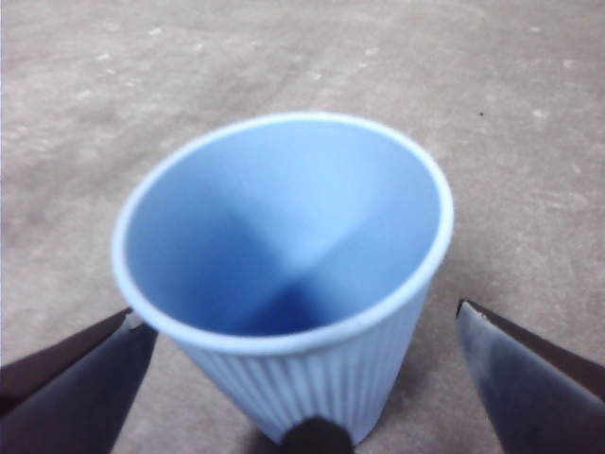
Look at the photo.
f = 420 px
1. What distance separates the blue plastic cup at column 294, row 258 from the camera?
16.3 centimetres
